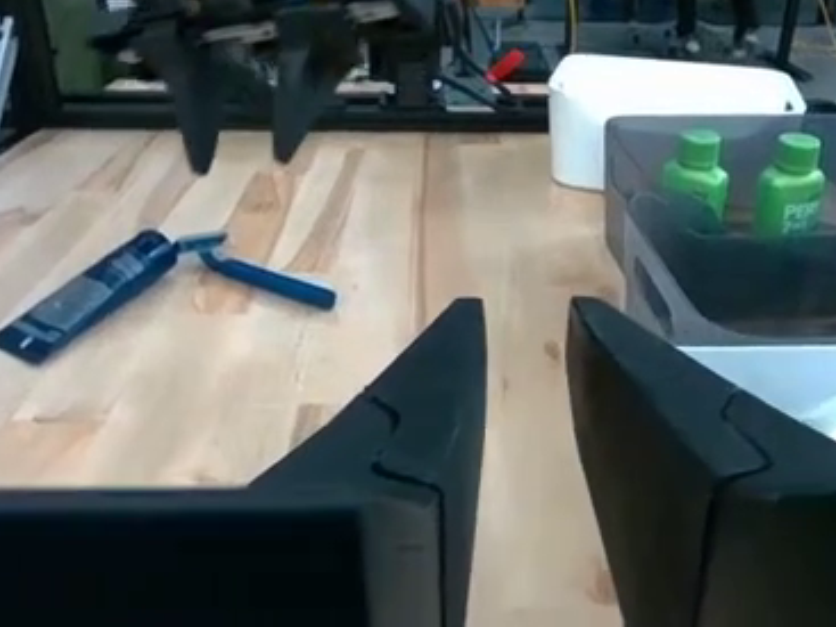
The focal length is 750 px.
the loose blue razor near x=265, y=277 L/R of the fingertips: Left.
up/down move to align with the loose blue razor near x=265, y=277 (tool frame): 14 cm down.
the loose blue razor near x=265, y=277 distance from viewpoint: 45 cm.
